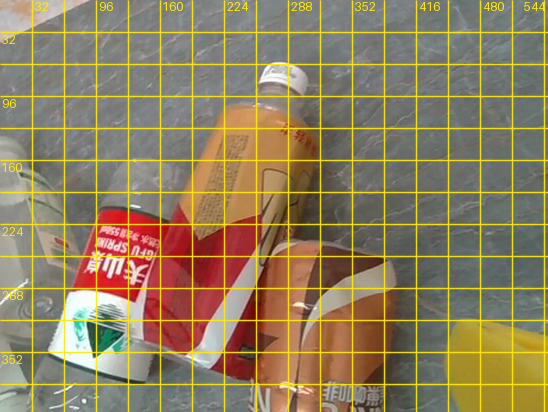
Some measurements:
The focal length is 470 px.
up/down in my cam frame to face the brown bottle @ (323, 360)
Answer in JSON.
{"estimate": "down"}
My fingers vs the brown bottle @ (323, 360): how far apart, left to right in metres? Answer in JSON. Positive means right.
{"right_m": 0.045}
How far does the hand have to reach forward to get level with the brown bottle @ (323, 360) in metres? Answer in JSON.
{"estimate_m": 0.067}
